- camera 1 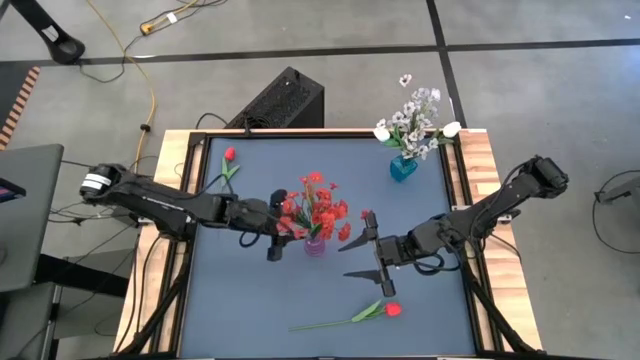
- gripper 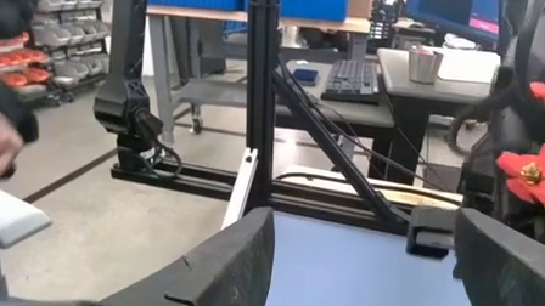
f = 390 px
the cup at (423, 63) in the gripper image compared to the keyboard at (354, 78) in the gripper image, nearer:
The cup.
